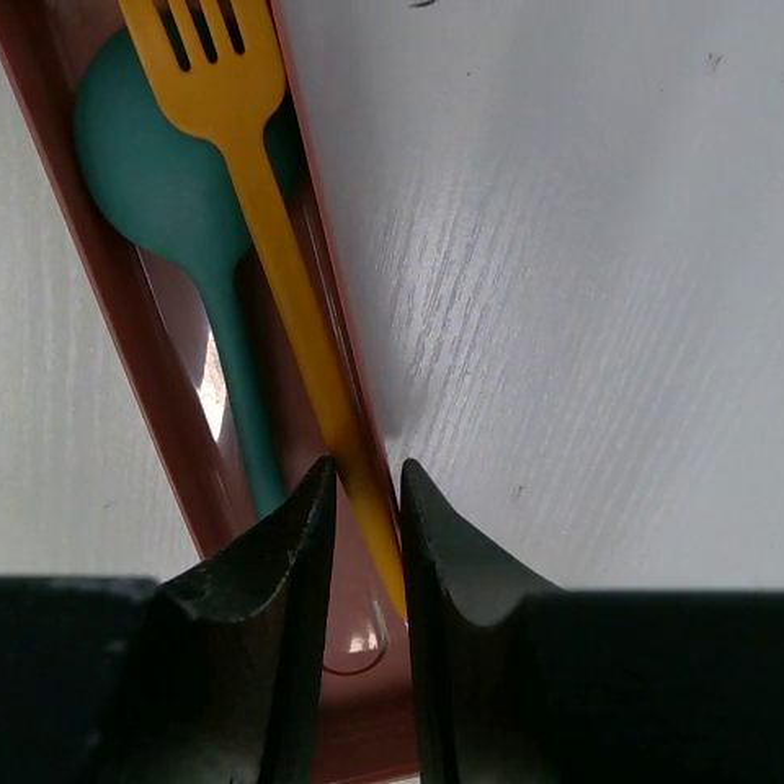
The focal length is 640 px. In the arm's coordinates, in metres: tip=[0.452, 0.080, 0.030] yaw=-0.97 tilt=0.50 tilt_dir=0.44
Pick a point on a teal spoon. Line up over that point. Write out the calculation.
Teal spoon: at (159, 183)
Spot straight below the gripper: (366, 468)
Offset right in the image ≈ -0.037 m
Offset up in the image ≈ 0.064 m
Image right, in the arm's axes = (cos(yaw), sin(yaw)) = (cos(-0.97), sin(-0.97)) = (0.565, -0.825)
Image up, in the arm's axes = (-sin(yaw), cos(yaw)) = (0.825, 0.565)
Move = offset right · image right + offset up · image up = -0.037 · (0.565, -0.825) + 0.064 · (0.825, 0.565) = (0.032, 0.067) m
New position = tip + move = (0.452, 0.080) + (0.032, 0.067) = (0.484, 0.147) m
Length of the move = √(0.032² + 0.067²) = 0.074 m
Lined up already (within 0.02 m)? 0.074 ≥ 0.02, so no
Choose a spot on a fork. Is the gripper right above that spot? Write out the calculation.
Fork: at (221, 98)
Spot straight below the gripper: (366, 468)
Offset right in the image ≈ -0.025 m
Offset up in the image ≈ 0.078 m
Image right, in the arm's axes = (cos(yaw), sin(yaw)) = (cos(-0.97), sin(-0.97)) = (0.565, -0.825)
Image up, in the arm's axes = (-sin(yaw), cos(yaw)) = (0.825, 0.565)
Move = offset right · image right + offset up · image up = -0.025 · (0.565, -0.825) + 0.078 · (0.825, 0.565) = (0.050, 0.065) m
New position = tip + move = (0.452, 0.080) + (0.050, 0.065) = (0.502, 0.145) m
Length of the move = √(0.050² + 0.065²) = 0.082 m
Lined up (within 0.02 m)? 0.082 ≥ 0.02, so no
